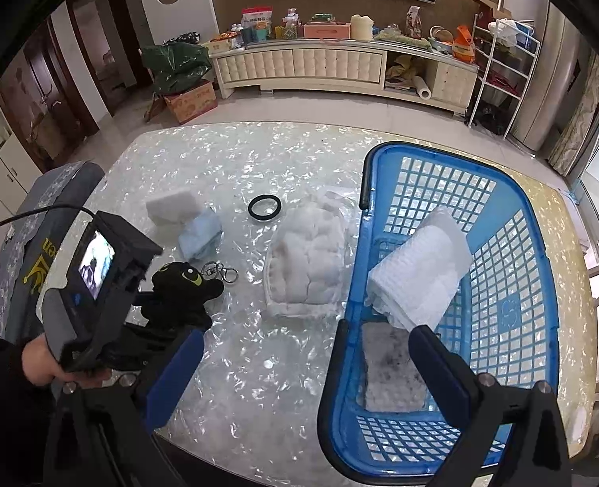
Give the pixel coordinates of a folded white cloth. <417, 280>
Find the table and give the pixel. <241, 376>
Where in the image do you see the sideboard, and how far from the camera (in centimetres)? <305, 68>, 126.5 cm
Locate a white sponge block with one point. <171, 206>
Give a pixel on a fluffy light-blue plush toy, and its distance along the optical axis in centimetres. No fluffy light-blue plush toy in this image
